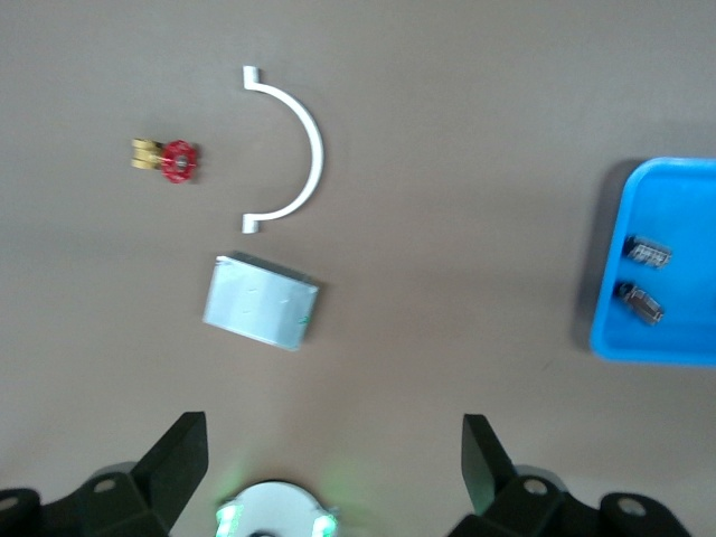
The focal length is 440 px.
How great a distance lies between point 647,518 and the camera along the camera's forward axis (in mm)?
91

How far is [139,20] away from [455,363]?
59.4cm

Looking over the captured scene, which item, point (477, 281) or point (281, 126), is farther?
point (477, 281)

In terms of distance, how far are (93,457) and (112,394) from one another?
0.437 feet

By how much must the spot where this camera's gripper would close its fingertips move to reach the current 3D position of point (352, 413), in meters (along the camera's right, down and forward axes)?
(-0.003, 0.151, 0.494)

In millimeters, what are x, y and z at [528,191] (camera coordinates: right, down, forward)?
(210, -103, 545)

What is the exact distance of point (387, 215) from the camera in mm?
562

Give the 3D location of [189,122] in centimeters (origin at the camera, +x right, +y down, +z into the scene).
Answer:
(-21.5, -18.8, 53.8)

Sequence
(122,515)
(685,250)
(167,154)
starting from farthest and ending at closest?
(685,250)
(167,154)
(122,515)

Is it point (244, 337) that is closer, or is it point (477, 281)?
point (477, 281)

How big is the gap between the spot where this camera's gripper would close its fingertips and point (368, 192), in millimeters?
424

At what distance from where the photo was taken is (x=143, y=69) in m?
0.522

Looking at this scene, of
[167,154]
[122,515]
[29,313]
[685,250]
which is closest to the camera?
[122,515]

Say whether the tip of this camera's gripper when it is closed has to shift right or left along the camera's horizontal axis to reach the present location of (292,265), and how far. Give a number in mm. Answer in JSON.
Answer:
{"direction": "left", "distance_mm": 83}

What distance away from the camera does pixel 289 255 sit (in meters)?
0.586

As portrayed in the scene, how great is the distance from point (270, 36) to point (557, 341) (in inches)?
21.41

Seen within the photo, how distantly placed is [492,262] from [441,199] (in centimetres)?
11.0

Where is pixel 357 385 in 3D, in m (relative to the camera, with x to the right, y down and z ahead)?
(-0.006, 0.166, 0.643)

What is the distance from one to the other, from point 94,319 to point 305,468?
0.395 meters

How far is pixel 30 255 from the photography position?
0.604 metres

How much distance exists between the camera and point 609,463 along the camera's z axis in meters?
0.664

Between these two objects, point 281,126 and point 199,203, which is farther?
point 199,203

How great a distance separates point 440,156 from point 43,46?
19.62 inches

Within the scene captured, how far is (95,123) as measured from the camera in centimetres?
54.4

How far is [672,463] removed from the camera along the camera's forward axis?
25.93 inches

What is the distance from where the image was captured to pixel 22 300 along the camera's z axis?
2.054ft

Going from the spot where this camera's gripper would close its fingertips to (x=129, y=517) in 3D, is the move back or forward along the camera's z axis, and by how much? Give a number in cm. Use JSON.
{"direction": "back", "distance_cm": 7.7}
